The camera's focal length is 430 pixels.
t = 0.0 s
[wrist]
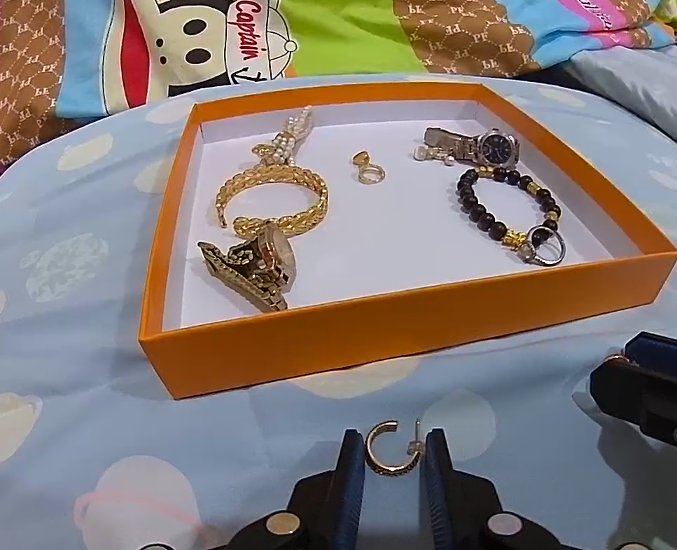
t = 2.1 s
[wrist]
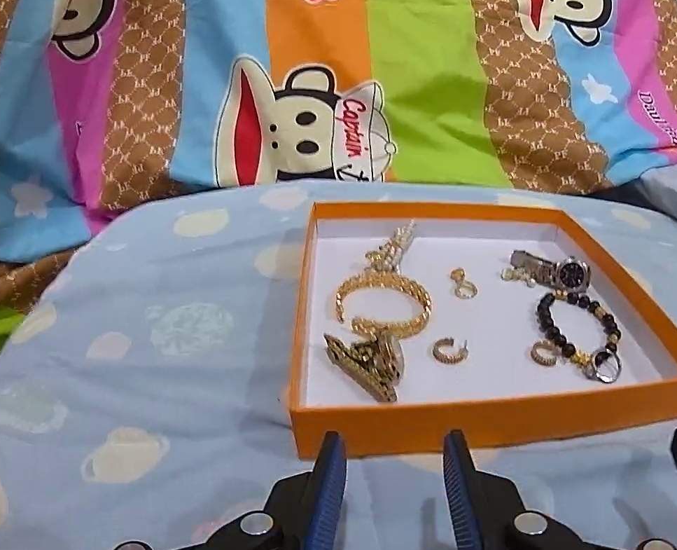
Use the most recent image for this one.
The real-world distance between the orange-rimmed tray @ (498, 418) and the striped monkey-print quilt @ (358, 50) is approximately 48.3 centimetres.
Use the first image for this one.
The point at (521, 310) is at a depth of 14.2 centimetres.
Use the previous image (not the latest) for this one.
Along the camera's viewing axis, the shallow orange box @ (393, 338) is 13.7 centimetres out.
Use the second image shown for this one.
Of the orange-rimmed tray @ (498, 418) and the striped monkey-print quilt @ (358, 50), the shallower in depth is the orange-rimmed tray.
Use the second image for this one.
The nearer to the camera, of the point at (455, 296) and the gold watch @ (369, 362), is the gold watch @ (369, 362).
